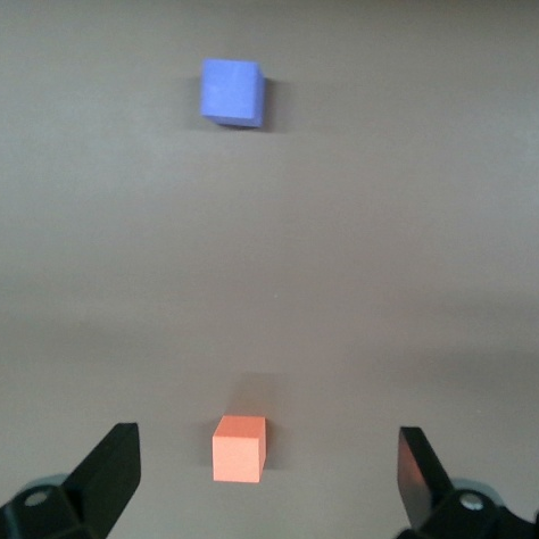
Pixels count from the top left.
What is the forward (approach-axis) distance from the jaw tips to the orange block near 239,437?
38.0 cm
Measured only along the gripper's pointing direction, how far away from the fingertips is the blue block near 232,93?
34.3 cm
lateral offset of the blue block near 232,93 from the gripper fingers?
left: 6.2 cm
For the orange block near 239,437, what's the left/right correction for the gripper?
left: 6.6 cm
Estimate the vertical offset, in the gripper's own frame, from the end-effector axis to the orange block near 239,437.
down: 19.4 cm
